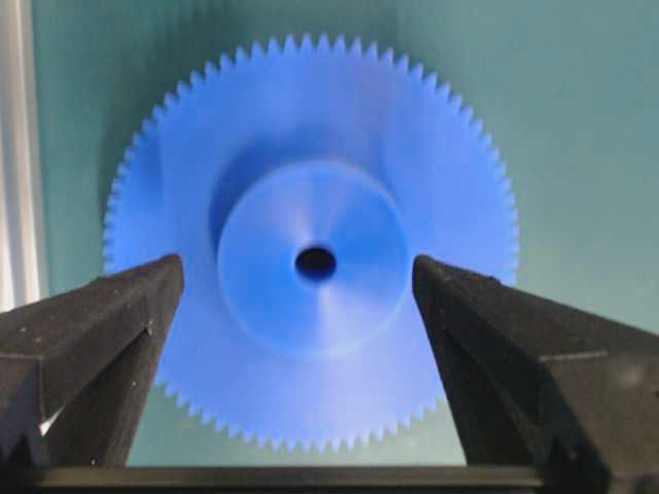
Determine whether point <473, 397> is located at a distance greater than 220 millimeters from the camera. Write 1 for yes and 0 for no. 0
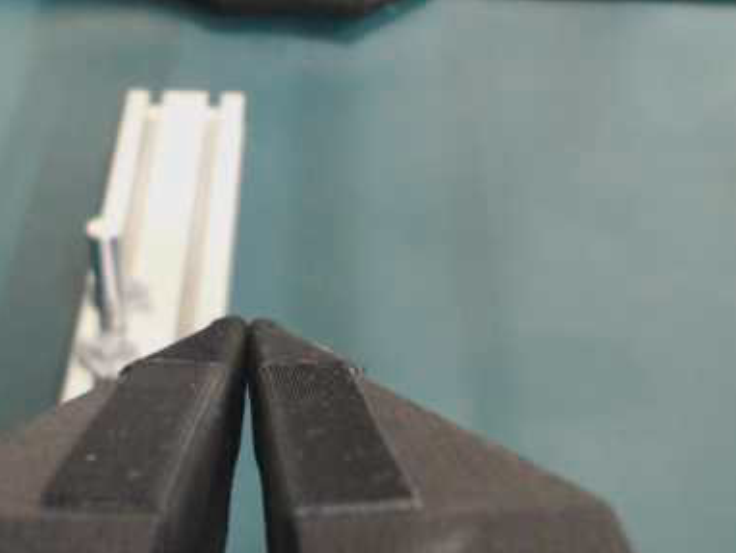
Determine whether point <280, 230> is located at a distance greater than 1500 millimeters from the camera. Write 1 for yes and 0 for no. 0
